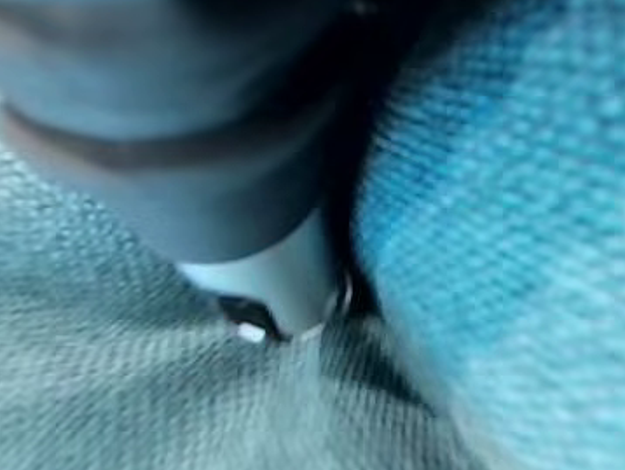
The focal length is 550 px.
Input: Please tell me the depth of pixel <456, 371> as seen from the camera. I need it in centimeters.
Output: 7.7 cm
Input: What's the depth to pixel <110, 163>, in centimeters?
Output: 8.1 cm
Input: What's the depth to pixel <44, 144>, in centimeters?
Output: 8.2 cm
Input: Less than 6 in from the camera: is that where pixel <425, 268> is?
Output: yes
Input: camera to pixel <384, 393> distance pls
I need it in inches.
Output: 3.5 in
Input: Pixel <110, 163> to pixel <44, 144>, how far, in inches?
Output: 0.4 in
